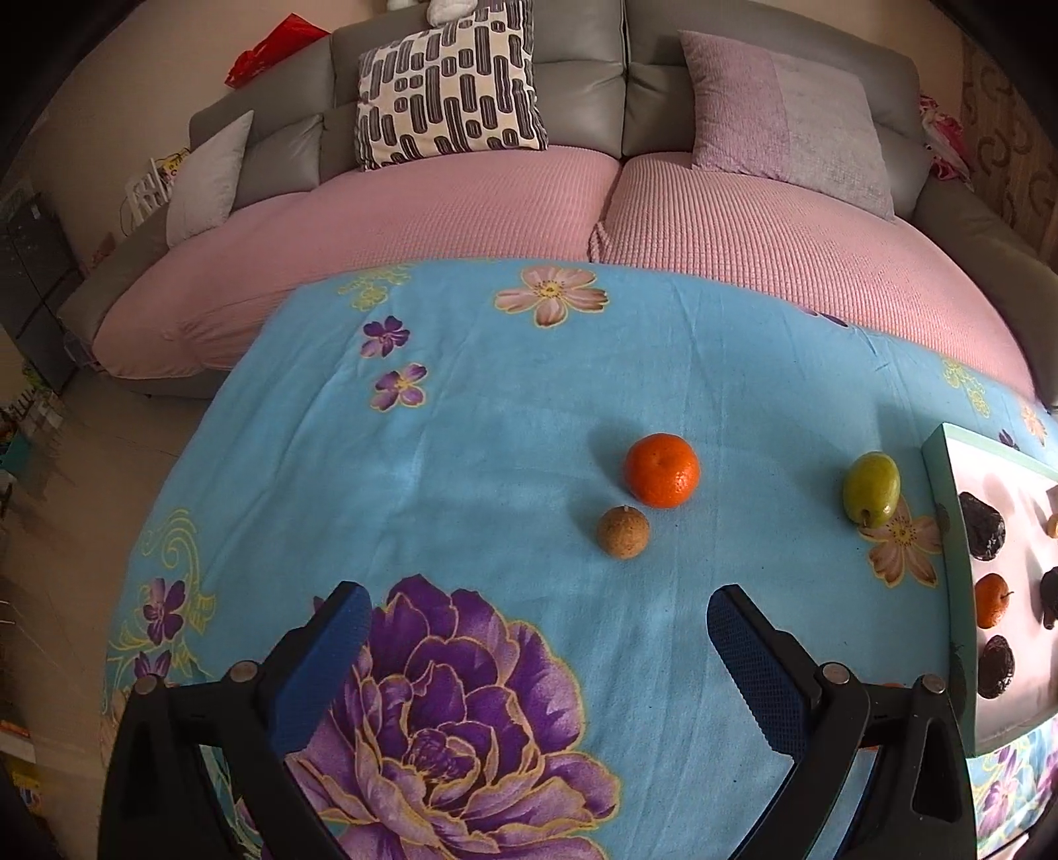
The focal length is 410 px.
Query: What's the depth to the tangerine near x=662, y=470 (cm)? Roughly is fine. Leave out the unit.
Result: 19
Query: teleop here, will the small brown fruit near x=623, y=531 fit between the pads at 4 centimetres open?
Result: yes
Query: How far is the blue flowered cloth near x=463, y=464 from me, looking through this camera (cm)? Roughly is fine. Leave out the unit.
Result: 23
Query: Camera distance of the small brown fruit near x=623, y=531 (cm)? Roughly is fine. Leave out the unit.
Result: 18
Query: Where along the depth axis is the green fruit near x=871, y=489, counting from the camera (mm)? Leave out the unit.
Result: 171
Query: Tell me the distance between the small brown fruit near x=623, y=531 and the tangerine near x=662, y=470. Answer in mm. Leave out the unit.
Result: 37
